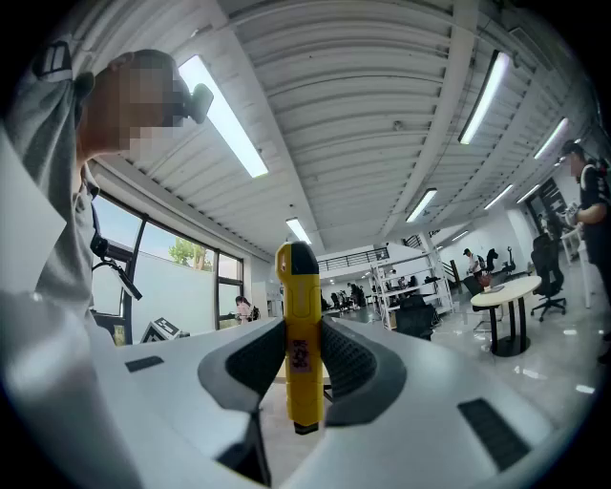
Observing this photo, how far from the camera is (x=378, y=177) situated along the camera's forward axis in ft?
6.883

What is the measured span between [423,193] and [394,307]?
113.50 inches

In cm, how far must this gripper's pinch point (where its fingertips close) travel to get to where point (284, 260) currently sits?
4.6

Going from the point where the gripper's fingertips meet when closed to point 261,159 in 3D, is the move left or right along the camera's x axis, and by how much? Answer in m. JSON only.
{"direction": "left", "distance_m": 0.411}

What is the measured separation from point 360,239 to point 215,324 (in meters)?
4.560

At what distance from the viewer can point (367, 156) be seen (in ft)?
5.599

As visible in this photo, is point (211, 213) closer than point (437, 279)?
Yes

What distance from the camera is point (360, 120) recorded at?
1.238 m

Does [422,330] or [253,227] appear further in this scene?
[253,227]

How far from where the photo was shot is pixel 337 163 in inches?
71.40

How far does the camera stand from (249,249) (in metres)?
3.784

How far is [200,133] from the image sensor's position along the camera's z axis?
109.0 cm

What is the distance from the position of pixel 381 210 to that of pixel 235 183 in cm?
303.8

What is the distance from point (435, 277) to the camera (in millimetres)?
3305

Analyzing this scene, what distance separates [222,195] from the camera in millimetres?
2035

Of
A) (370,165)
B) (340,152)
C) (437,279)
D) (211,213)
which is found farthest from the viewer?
(437,279)

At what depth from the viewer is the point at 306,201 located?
2235 millimetres

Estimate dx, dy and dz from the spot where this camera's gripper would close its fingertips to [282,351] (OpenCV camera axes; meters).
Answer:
(-0.011, 0.027, -0.007)

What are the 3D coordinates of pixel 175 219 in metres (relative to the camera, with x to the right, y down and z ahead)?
(-2.076, -0.495, 1.855)

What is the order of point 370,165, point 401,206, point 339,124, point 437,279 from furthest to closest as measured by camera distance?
point 437,279 → point 401,206 → point 370,165 → point 339,124

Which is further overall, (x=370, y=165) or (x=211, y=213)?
(x=211, y=213)

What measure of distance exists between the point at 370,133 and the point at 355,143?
0.746 feet

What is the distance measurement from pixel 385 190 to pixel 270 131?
2.251 meters

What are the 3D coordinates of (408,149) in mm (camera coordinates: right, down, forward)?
(1472, -1433, 1569)

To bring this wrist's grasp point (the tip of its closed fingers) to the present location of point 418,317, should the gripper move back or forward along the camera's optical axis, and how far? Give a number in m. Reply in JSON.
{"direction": "forward", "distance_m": 1.324}

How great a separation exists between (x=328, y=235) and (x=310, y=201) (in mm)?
1649

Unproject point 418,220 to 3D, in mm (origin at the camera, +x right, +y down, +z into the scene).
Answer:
(3465, -910, 3722)
